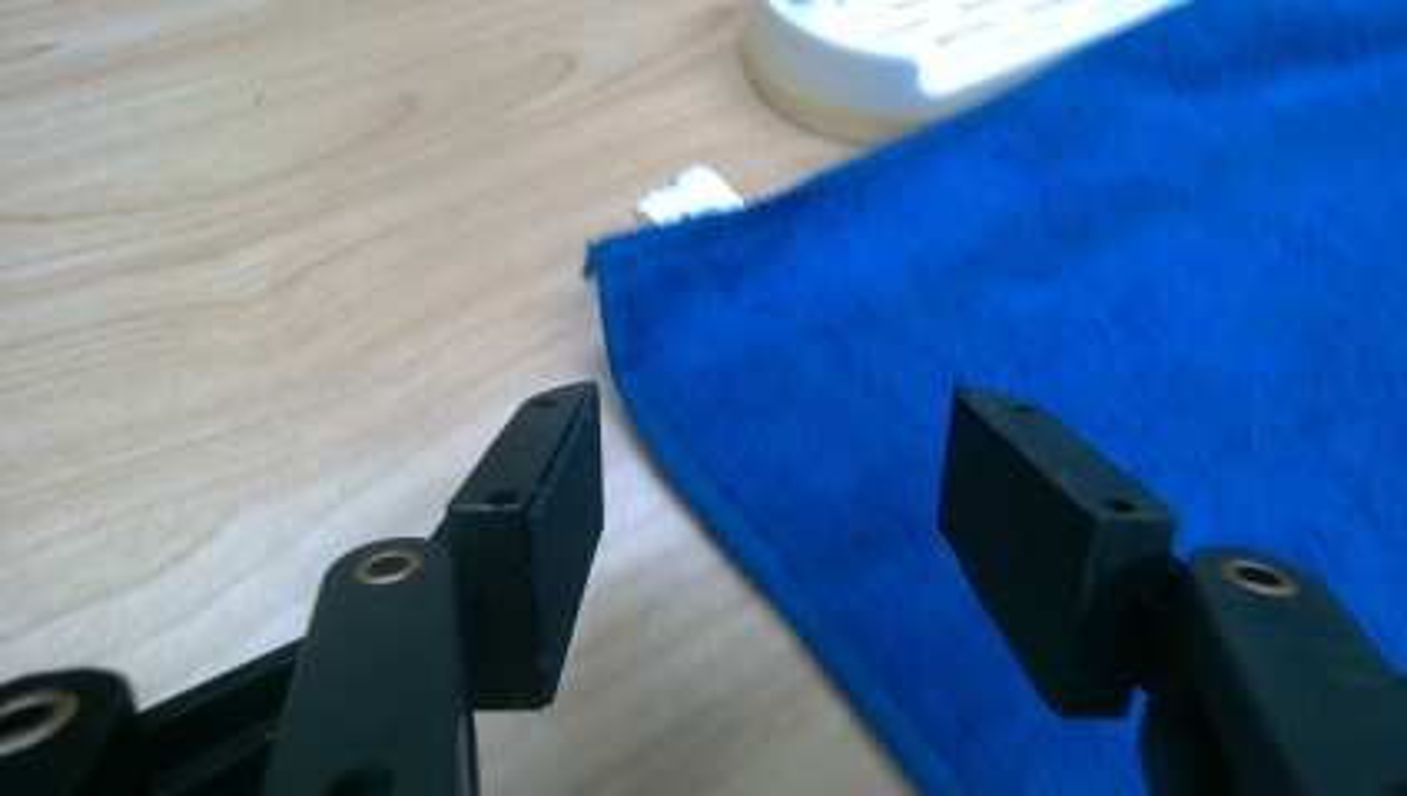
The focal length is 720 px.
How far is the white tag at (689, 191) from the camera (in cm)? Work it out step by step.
Real size: about 2.2 cm
Edge pixels: (637, 203), (728, 184)
Size in pixels = sqrt((728 - 637)^2 + (203 - 184)^2) = 93 px
Depth = focal length * real size / size in pixels = 720 * 2.2 / 93 = 17.0 cm
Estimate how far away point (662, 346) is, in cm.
13.9
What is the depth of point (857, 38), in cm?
16.2
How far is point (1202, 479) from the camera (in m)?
0.133
